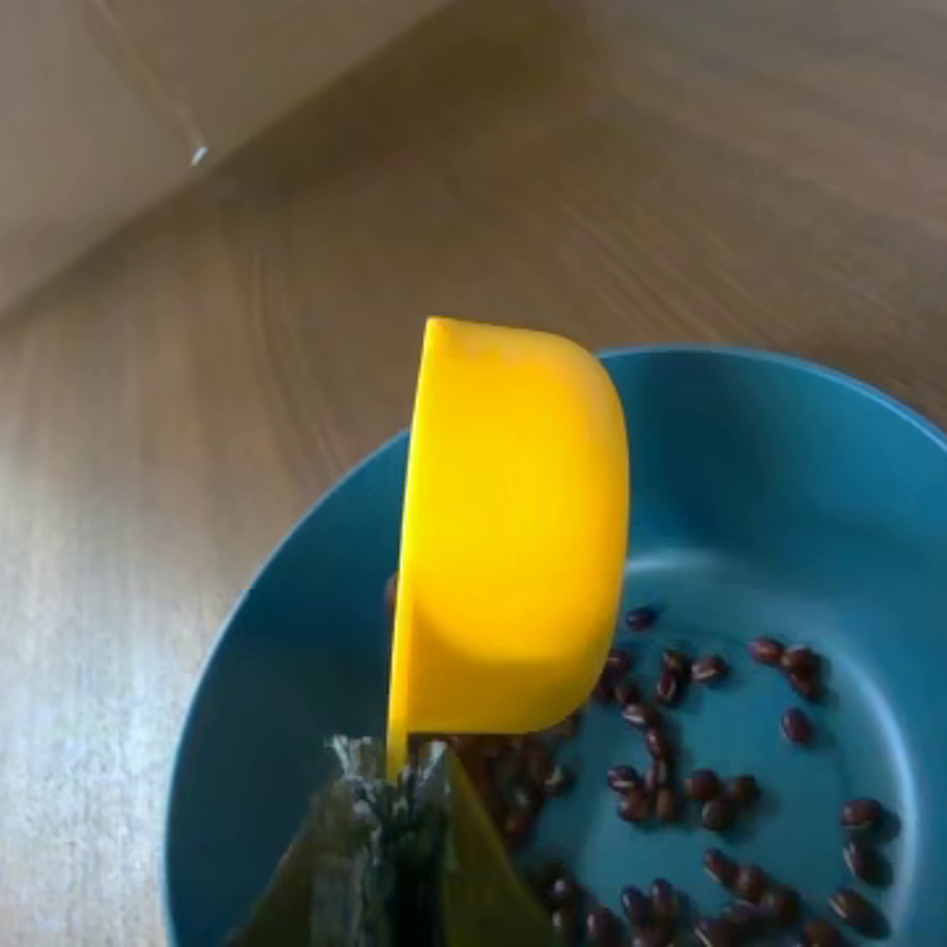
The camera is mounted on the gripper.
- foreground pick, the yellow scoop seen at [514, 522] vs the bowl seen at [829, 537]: The yellow scoop.
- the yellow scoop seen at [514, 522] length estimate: 5.3 centimeters.
